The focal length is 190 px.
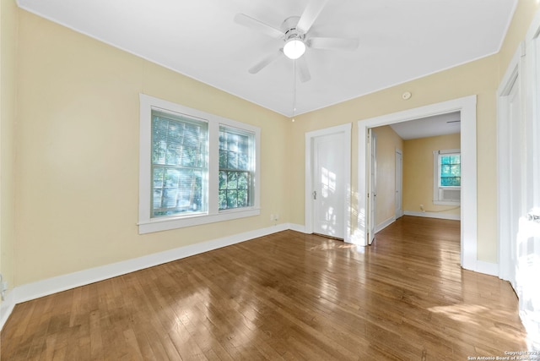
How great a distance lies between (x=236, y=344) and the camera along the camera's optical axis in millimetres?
1370

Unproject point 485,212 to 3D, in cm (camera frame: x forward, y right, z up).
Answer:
(246, 274, -41)

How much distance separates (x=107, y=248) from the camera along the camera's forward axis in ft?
7.56

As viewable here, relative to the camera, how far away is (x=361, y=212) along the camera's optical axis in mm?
3502

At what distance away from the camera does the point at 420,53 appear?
245 centimetres

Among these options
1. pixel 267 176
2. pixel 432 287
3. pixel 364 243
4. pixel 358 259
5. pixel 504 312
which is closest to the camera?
pixel 504 312

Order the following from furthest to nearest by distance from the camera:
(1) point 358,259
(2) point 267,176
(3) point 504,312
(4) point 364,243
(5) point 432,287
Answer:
(2) point 267,176
(4) point 364,243
(1) point 358,259
(5) point 432,287
(3) point 504,312

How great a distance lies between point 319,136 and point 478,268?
3.17 m

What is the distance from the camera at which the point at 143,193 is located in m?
2.56

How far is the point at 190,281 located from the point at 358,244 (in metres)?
2.85

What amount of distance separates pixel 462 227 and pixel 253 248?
9.97ft

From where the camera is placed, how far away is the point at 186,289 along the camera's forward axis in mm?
2082

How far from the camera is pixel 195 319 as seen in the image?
1.62 m

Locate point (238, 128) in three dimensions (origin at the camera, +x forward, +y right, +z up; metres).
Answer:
(3.71, -0.61, 1.00)

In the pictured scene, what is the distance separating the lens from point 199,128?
3.21m

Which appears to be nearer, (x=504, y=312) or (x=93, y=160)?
(x=504, y=312)

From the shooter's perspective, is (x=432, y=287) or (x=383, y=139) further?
(x=383, y=139)

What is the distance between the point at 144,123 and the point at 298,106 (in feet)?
9.49

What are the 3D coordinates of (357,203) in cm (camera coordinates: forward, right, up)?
(356, 161, -42)

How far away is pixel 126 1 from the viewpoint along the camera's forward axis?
70.4 inches

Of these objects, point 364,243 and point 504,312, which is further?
point 364,243

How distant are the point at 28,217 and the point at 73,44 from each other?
1880 mm

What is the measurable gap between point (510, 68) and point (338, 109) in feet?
7.39
